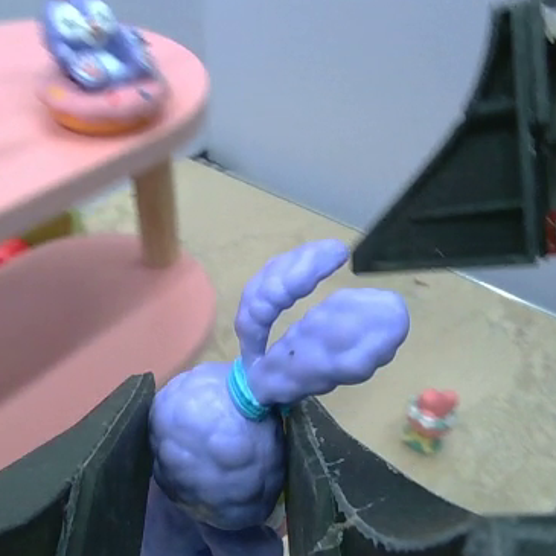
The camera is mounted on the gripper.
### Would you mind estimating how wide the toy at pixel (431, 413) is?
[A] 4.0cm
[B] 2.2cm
A

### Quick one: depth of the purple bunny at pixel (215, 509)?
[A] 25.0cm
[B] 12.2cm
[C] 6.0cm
B

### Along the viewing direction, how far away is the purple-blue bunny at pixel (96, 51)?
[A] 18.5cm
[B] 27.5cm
B

